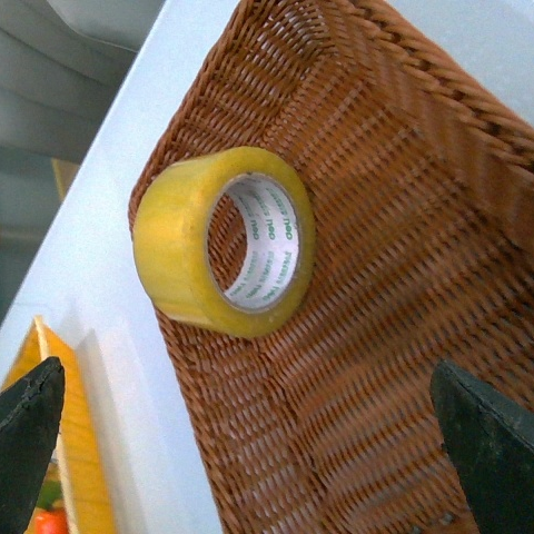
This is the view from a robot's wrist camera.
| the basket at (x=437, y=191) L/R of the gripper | right |
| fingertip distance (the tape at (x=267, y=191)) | 19.6 cm |
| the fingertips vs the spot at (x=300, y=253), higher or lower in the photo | lower |
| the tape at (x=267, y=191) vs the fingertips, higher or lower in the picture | higher |
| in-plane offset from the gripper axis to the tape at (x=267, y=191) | right 2.7 cm, down 2.7 cm |
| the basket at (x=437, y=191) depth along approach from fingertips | 15.1 cm |
